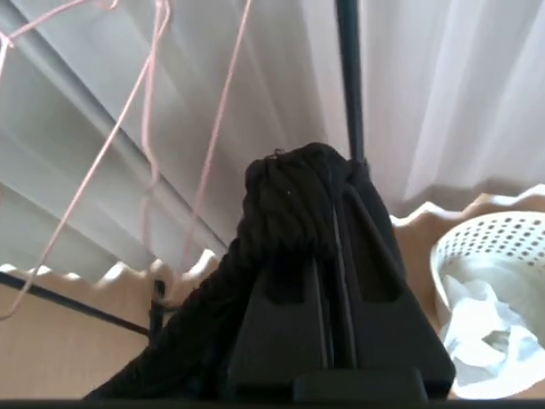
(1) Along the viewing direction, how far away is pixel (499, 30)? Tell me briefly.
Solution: The camera is 64.8 centimetres from pixel (499, 30).
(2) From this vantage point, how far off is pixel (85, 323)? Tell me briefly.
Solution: 145.9 centimetres or so.
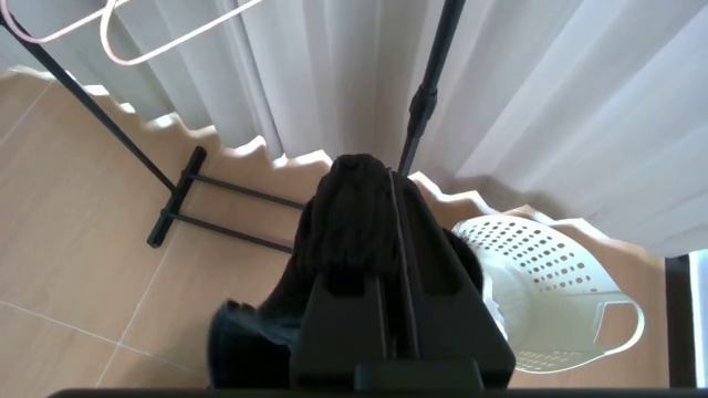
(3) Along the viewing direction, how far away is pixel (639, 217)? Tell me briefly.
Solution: The camera is 110.3 centimetres from pixel (639, 217).
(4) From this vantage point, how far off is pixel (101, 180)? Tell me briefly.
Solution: 135.8 centimetres or so.
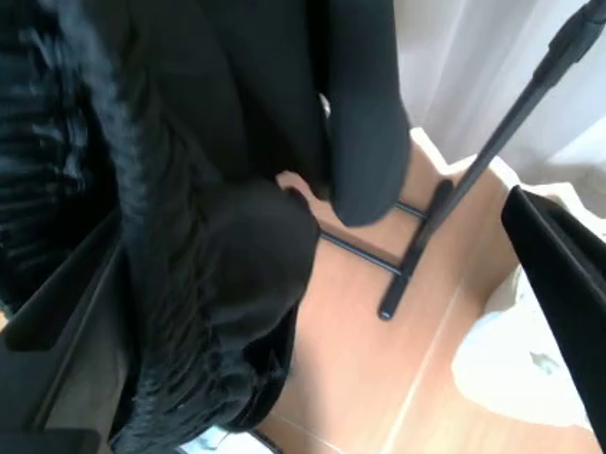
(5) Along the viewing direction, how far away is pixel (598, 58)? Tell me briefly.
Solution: The camera is 81.4 centimetres from pixel (598, 58).
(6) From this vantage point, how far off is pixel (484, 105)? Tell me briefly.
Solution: 102.2 centimetres or so.
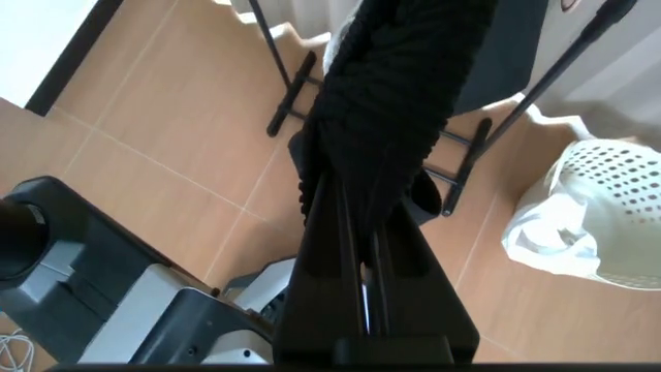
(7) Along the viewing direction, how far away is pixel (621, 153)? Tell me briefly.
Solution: The camera is 95.4 centimetres from pixel (621, 153).
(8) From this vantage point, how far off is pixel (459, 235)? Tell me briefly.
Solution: 122.8 centimetres or so.
